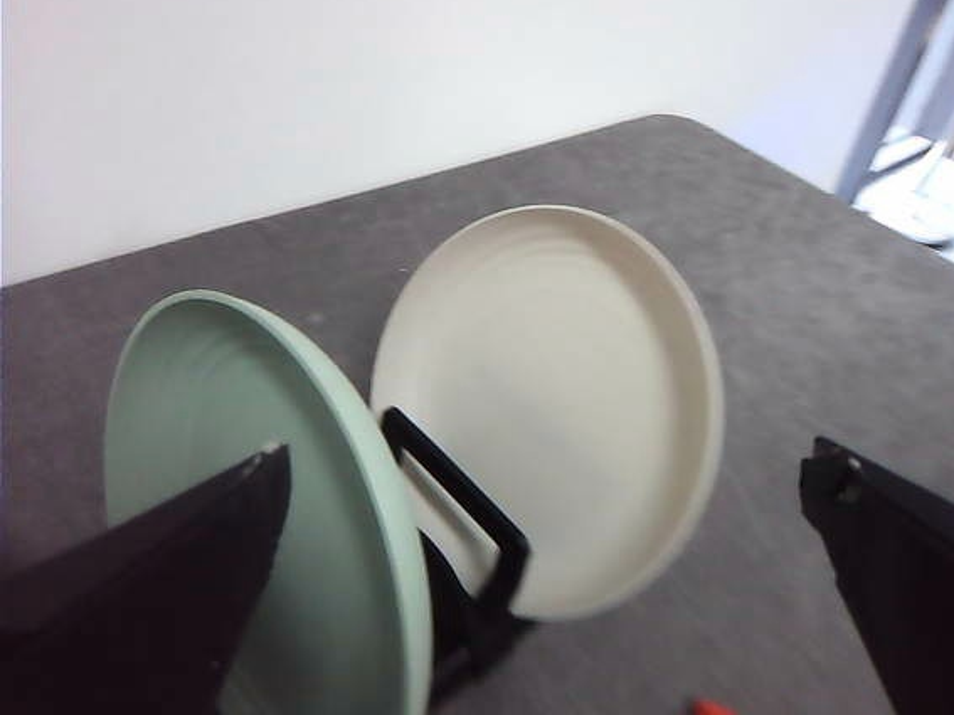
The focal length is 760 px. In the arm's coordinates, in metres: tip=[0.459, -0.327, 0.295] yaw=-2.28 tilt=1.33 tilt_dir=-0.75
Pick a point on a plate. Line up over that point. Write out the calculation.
Plate: at (547, 349)
Spot straight below the gripper: below the image
Error right in the image ≈ 0.022 m
Error up in the image ≈ 0.242 m
Image right, in the arm's axes = (cos(yaw), sin(yaw)) = (cos(-2.28), sin(-2.28)) = (-0.651, -0.759)
Image up, in the arm's axes = (-sin(yaw), cos(yaw)) = (0.759, -0.651)
Move = error right * image right + error up * image up = 0.022 * (-0.651, -0.759) + 0.242 * (0.759, -0.651) = (0.169, -0.174) m
New position = tip + move = (0.459, -0.327) + (0.169, -0.174) = (0.628, -0.501) m
Distance to move = sqrt(0.169^2 + (-0.174)^2) = 0.243 m
Lined up before moving (within 0.02 m)? 0.243 >= 0.02, so no
